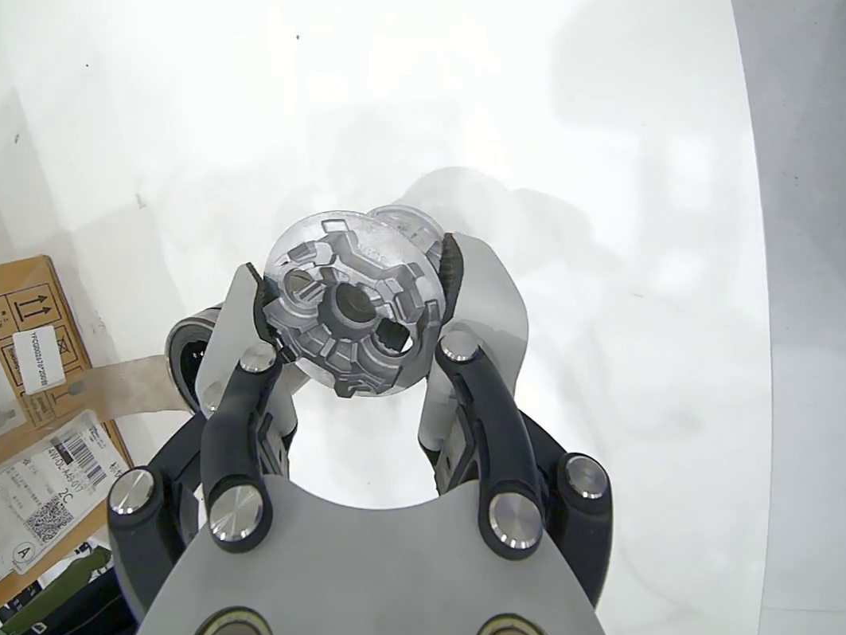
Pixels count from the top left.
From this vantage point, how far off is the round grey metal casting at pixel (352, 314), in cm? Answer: ~10.8 centimetres
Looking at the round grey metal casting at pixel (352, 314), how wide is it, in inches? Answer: ~2.0 inches
